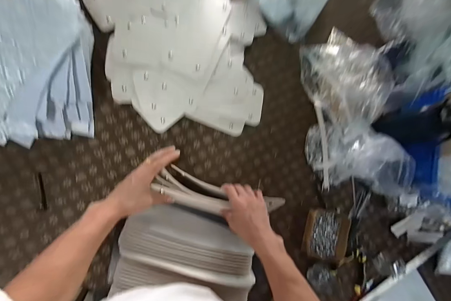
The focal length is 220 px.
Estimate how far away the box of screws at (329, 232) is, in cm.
67.9
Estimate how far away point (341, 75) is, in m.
0.65
